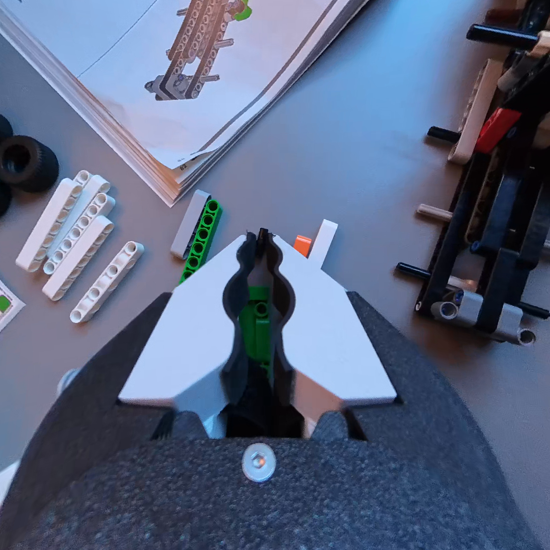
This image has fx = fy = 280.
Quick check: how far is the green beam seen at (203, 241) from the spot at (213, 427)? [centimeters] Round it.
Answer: It comes to 9 cm.
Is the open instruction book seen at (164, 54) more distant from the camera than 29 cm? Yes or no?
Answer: no
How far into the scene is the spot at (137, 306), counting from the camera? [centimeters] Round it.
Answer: That's 16 cm.
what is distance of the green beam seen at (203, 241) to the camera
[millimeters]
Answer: 149 mm from the camera.
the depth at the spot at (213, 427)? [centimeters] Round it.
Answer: Close to 13 cm.
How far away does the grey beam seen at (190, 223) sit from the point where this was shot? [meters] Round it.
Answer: Somewhere near 0.15 m.
